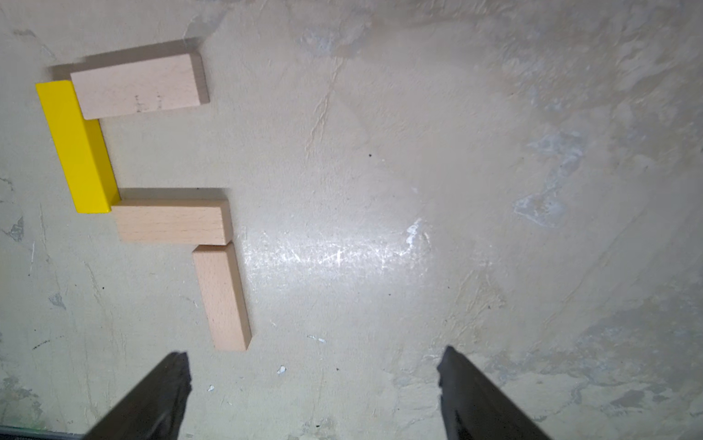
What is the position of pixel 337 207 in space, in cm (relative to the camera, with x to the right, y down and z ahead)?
(-1.2, -0.9, 22.4)

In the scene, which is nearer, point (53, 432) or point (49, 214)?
point (49, 214)

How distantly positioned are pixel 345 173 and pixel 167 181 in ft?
0.450

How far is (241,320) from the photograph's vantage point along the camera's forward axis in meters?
0.251

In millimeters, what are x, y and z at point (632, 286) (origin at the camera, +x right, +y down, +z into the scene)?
(187, 41, 237)

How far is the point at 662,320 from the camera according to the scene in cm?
24.6

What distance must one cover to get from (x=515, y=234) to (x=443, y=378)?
0.491 feet

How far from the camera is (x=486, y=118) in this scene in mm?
198

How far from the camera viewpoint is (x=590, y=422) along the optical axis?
28.4cm

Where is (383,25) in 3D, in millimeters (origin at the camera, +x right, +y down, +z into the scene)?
(18, -107, 180)

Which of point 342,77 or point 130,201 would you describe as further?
point 130,201

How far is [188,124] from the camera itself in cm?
20.5

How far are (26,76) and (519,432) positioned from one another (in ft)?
1.108

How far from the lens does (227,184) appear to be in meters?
0.220

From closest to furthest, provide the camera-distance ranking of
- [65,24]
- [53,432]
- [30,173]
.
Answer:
[65,24], [30,173], [53,432]

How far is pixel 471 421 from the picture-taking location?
0.289 ft

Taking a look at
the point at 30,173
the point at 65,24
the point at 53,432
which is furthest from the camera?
the point at 53,432

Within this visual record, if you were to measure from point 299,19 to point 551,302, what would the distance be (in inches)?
9.81

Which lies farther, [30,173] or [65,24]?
[30,173]

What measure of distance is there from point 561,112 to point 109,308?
1.260ft

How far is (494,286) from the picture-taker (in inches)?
9.50

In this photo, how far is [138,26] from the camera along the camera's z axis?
0.182 meters

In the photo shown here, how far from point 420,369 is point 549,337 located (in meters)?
0.098
